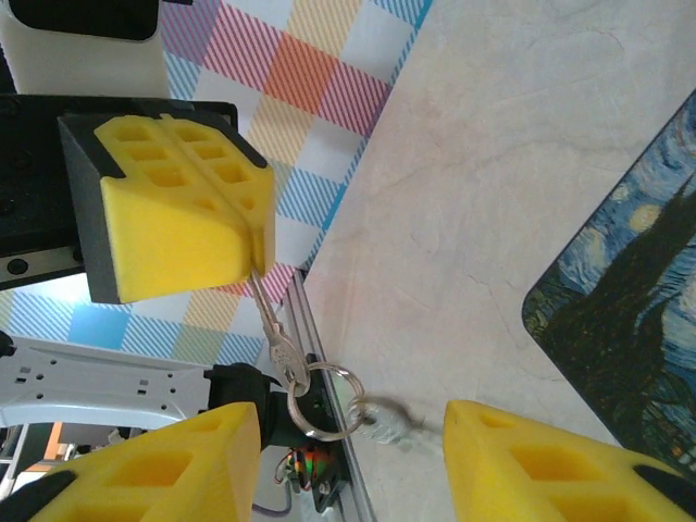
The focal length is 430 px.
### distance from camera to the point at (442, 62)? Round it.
It's about 50 cm away.

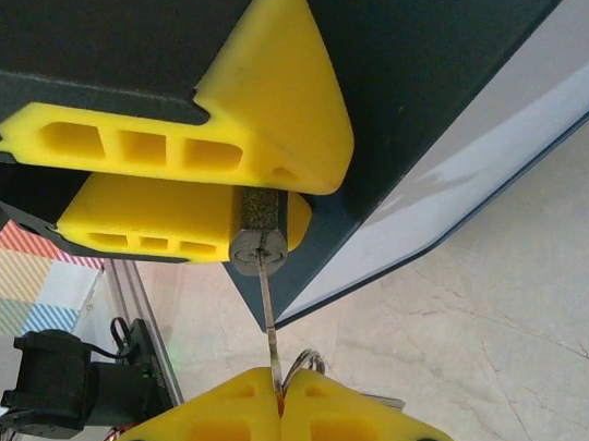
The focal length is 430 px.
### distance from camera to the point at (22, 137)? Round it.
It's about 7 cm away.

